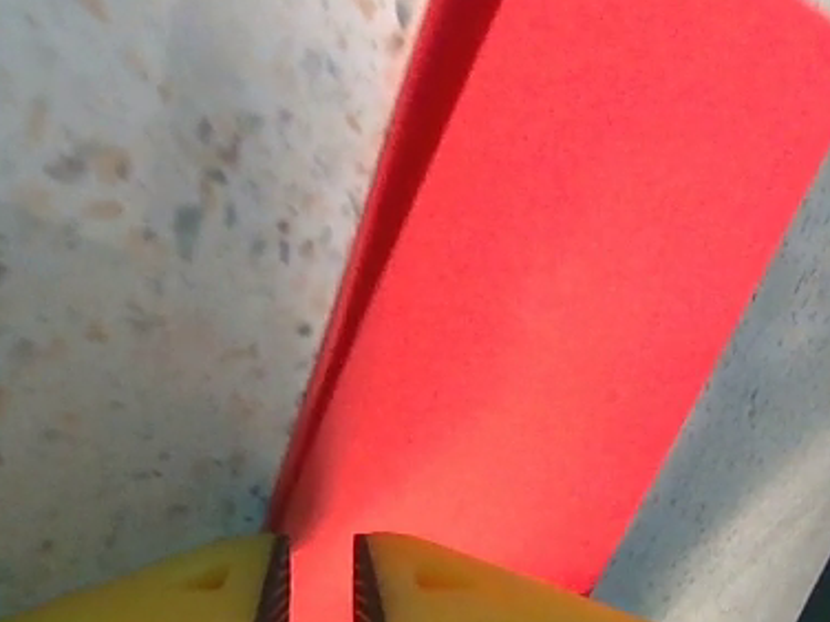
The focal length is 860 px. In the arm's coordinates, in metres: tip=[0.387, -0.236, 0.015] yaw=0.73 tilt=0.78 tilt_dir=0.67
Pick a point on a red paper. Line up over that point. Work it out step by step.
Red paper: pixel (579, 212)
Where the gripper would land: (291, 550)
Error right in the picture ≈ 0.049 m
Error up in the picture ≈ 0.026 m
Picture right, in the arm's axes = (cos(yaw), sin(yaw)) = (cos(0.73), sin(0.73)) = (0.745, 0.667)
Picture up, in the arm's axes = (-sin(yaw), cos(yaw)) = (-0.667, 0.745)
Move = error right × picture right + error up × picture up = 0.049 × (0.745, 0.667) + 0.026 × (-0.667, 0.745) = (0.019, 0.052) m
New position = tip + move = (0.387, -0.236) + (0.019, 0.052) = (0.406, -0.184) m
Distance to move = √(0.019² + 0.052²) = 0.055 m
Lined up before moving (within 0.02 m)? 0.055 ≥ 0.02, so no
